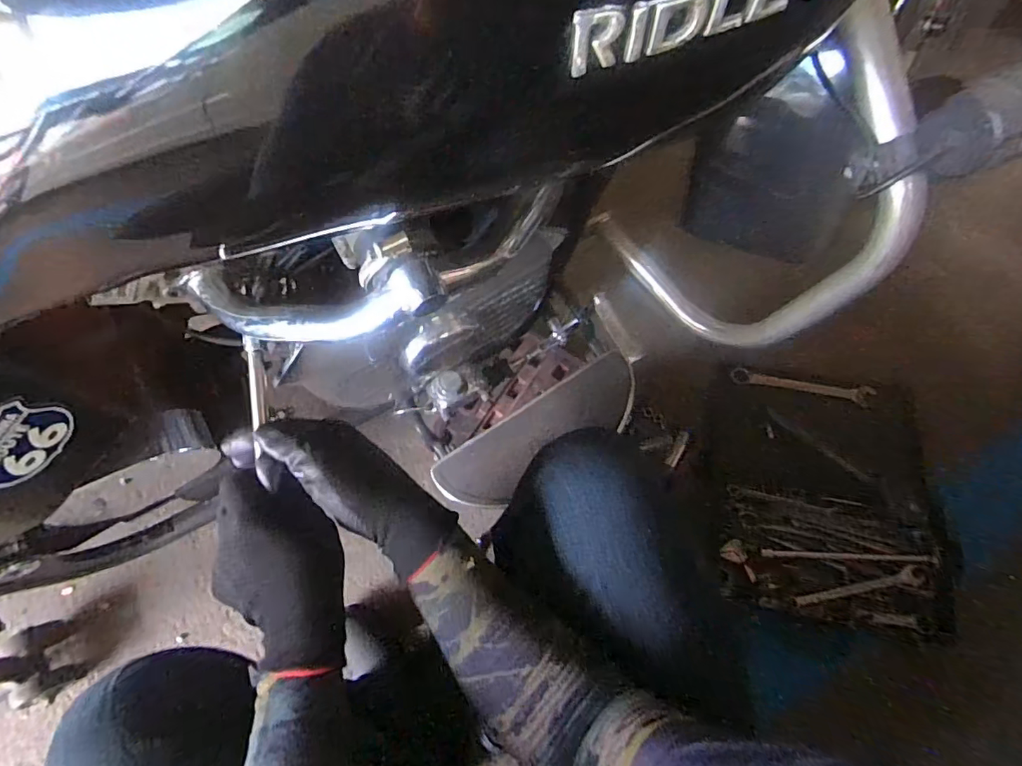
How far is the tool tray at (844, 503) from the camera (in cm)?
80.5
